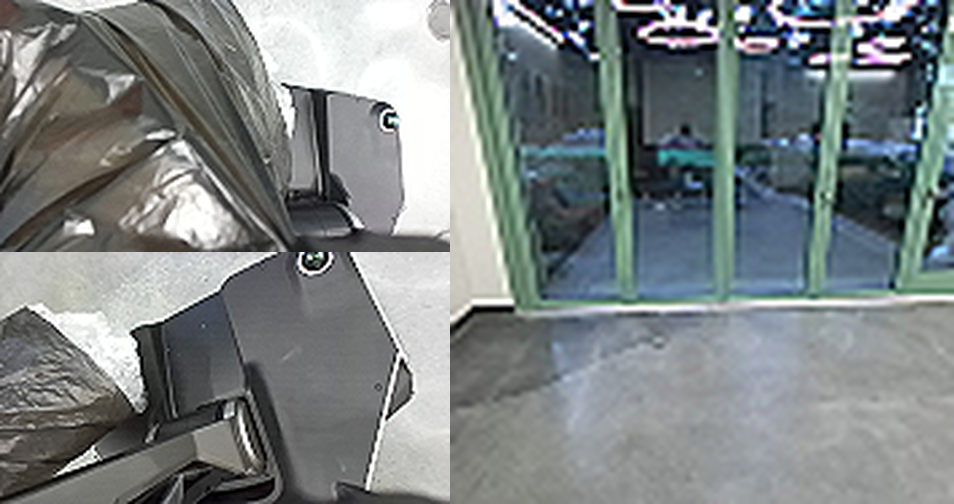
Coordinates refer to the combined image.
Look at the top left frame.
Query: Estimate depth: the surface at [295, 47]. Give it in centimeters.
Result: 90.5 cm
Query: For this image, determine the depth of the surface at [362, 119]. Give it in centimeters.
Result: 59.5 cm
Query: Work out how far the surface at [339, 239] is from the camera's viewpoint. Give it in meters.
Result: 0.075 m
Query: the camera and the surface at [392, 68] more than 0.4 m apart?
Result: yes
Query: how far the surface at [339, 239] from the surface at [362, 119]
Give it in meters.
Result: 0.604 m
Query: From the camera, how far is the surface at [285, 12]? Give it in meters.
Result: 0.891 m
